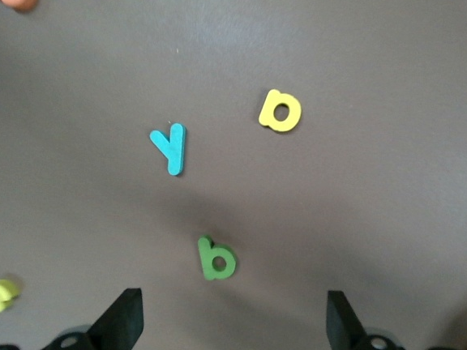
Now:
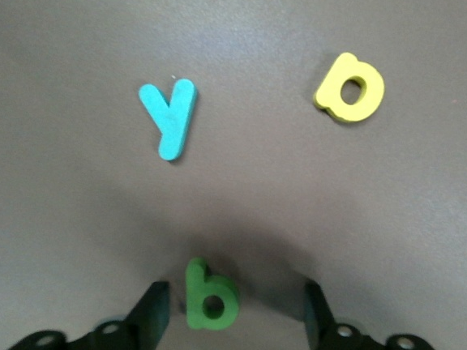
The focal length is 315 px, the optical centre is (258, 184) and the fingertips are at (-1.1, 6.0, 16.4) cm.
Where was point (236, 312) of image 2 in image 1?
[234, 264]
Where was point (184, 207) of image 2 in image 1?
[189, 203]
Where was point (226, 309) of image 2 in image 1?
[227, 263]
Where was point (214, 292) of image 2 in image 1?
[218, 254]
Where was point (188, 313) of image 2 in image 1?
[204, 270]
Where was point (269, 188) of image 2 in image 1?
[242, 182]
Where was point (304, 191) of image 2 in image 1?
[265, 180]
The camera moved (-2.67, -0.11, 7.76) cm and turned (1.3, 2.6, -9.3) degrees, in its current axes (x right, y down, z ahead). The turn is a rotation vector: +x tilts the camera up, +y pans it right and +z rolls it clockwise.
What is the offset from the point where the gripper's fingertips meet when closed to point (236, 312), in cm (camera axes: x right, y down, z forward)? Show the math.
Match in image 1: (234, 264)
Lens distortion: small
With the camera's turn undone = (234, 264) rotated by (-1.3, -2.6, 9.3) degrees = (206, 266)
Shift in y = 266 - 312 = -46 px
Pixels from centre = 266 - 184 = 82 px
Depth = (focal length · move down - pixels from centre · move ahead) / shift = (315 · (-0.11) - 82 · 7.76) / (-46) = (-34.65 - 636.32) / (-46) = -670.97 / (-46) = 14.6 cm
Right of the camera = (x - centre x) · depth / focal length = (236 - 258) · 14.6 / 315 = -1.0 cm
Down from the camera = (y - centre y) · depth / focal length = (312 - 184) · 14.6 / 315 = 5.9 cm
From the fingertips = (right, down, depth) - fingertips = (-1.0, 5.9, 14.6) - (-1.1, 6.0, 16.4) = (0.1, -0.1, -1.8) cm
Would closing now pinch that exact spot? yes
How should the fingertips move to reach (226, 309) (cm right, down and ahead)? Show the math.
Match in image 1: (227, 263)
Lens distortion: small
With the camera's turn undone = (227, 263) rotated by (-1.3, -2.6, 9.3) degrees = (199, 264)
Shift in y = 264 - 309 = -45 px
Pixels from centre = 264 - 184 = 80 px
Depth = (focal length · move down - pixels from centre · move ahead) / shift = (315 · (-0.11) - 80 · 7.76) / (-45) = (-34.65 - 620.8) / (-45) = -655.45 / (-45) = 14.6 cm
Right of the camera = (x - centre x) · depth / focal length = (226 - 258) · 14.6 / 315 = -1.5 cm
Down from the camera = (y - centre y) · depth / focal length = (309 - 184) · 14.6 / 315 = 5.8 cm
From the fingertips = (right, down, depth) - fingertips = (-1.5, 5.8, 14.6) - (-1.1, 6.0, 16.4) = (-0.4, -0.2, -1.8) cm
Would closing now pinch that exact spot? yes
